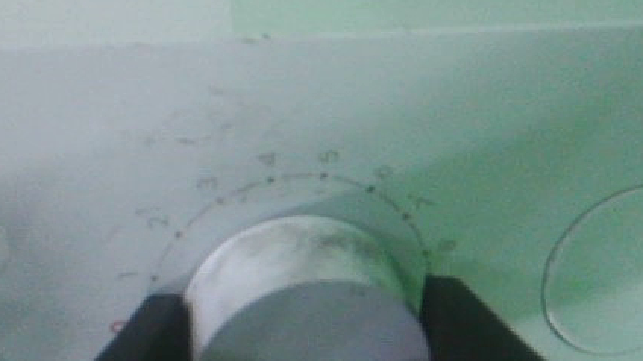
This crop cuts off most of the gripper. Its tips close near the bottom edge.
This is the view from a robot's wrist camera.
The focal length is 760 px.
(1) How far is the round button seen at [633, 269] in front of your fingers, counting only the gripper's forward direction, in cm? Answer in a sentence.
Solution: Depth-wise, along the approach, the round button seen at [633, 269] lies in front of the fingers by 1.4 cm.
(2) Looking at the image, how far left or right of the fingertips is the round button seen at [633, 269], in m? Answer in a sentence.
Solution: Measured sideways from the fingers, the position of the round button seen at [633, 269] is 0.060 m to the right.
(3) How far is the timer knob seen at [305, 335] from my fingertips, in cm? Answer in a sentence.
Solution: The separation between the fingertips and the timer knob seen at [305, 335] measures 1.5 cm.
